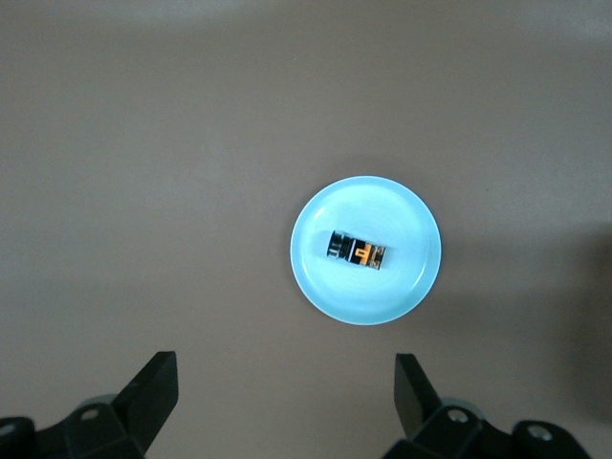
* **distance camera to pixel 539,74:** 45cm
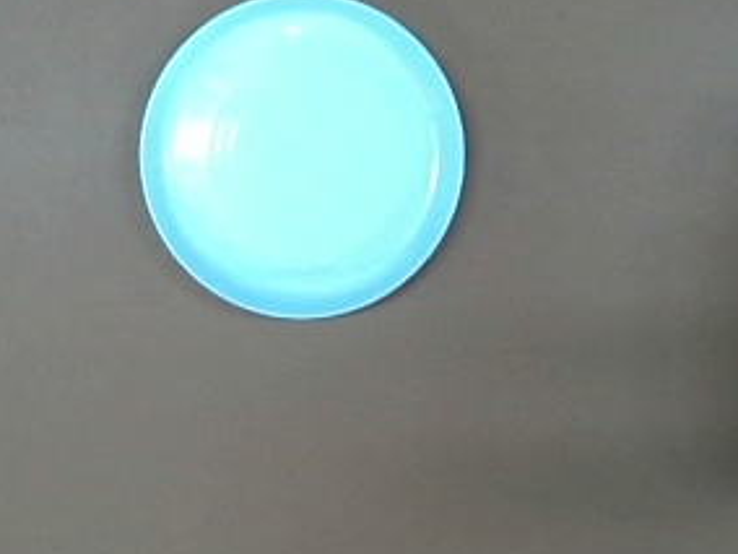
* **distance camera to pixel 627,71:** 60cm
